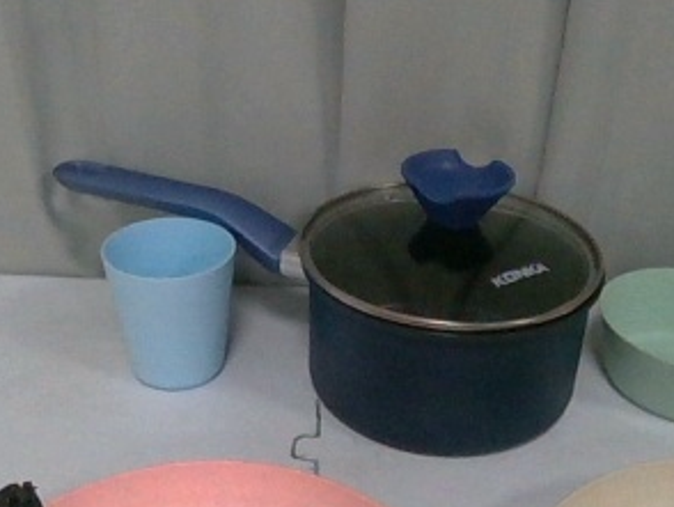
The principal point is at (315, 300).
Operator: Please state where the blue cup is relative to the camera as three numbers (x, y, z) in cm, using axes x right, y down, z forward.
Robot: (-8.2, 2.9, 53.3)
